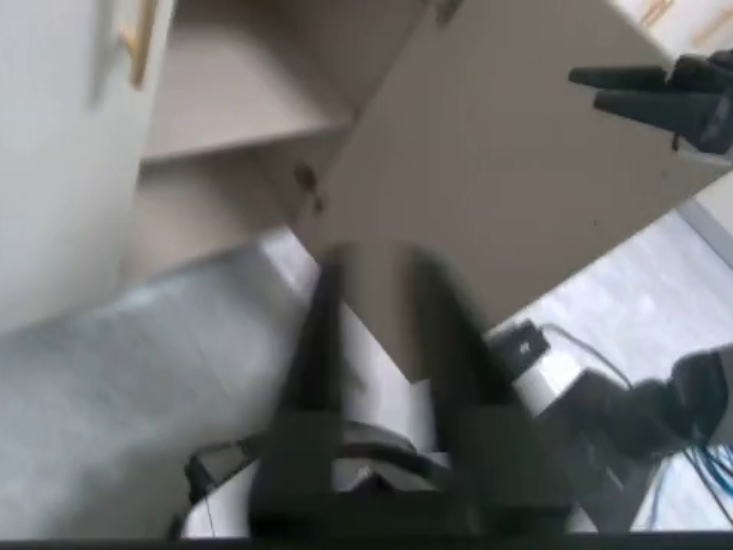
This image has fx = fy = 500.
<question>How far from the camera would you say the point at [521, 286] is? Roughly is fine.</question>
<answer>Roughly 0.78 m.</answer>
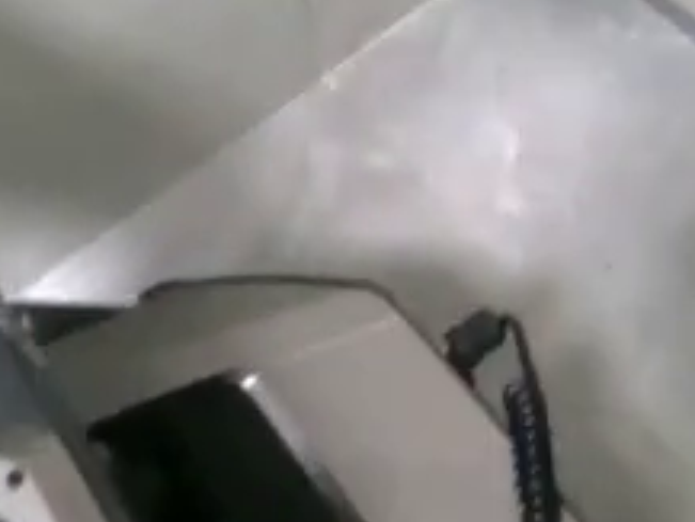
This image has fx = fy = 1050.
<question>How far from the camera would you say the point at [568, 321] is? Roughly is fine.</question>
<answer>Roughly 0.84 m.</answer>
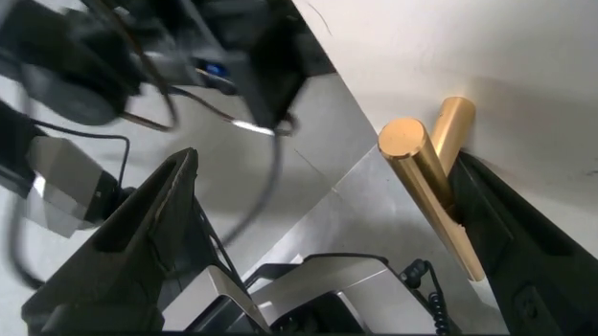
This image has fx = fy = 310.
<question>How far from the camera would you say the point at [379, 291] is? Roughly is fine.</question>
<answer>Roughly 0.66 m.</answer>
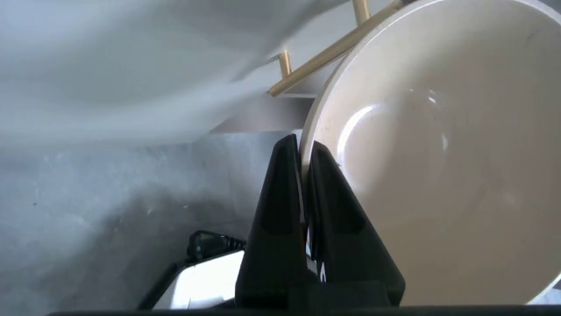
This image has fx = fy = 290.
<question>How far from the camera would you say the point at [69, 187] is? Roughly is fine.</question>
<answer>Roughly 0.61 m.</answer>
